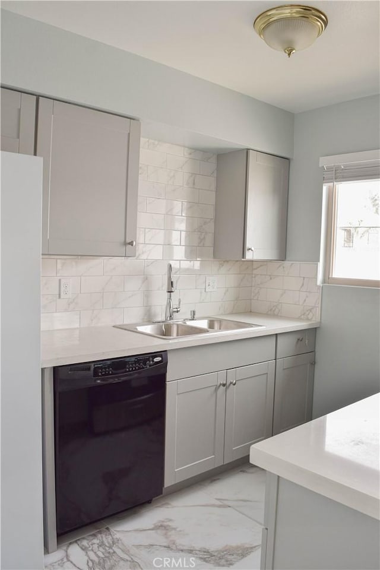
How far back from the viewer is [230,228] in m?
3.50

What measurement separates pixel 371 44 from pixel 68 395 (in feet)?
7.60

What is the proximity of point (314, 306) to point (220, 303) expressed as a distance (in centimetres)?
72

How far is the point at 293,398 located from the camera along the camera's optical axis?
3455 millimetres

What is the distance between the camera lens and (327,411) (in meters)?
3.57

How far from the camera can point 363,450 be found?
4.20 ft

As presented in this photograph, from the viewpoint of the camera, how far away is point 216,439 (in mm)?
2896

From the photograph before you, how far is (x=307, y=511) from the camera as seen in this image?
4.01 feet

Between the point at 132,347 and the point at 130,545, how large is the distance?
94cm

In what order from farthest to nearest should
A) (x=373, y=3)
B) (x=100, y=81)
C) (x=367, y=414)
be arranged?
(x=100, y=81)
(x=373, y=3)
(x=367, y=414)

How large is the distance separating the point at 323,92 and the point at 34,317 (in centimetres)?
245

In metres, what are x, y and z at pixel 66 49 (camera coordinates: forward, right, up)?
(2.38, -0.62, 1.18)

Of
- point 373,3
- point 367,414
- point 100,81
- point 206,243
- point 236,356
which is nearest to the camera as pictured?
point 367,414

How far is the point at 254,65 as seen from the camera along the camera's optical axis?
2.75 metres

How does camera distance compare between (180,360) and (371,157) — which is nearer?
(180,360)

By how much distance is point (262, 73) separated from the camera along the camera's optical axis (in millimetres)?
2889

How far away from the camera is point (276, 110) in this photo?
3.53 meters

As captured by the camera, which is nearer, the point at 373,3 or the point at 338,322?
the point at 373,3

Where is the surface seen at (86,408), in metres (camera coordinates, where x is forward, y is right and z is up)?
(2.25, -0.49, -0.58)

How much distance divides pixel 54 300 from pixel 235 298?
160 centimetres

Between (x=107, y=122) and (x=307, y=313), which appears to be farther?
(x=307, y=313)

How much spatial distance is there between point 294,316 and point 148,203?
1465 millimetres

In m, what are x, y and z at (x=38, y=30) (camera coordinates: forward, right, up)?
(2.29, -0.73, 1.22)
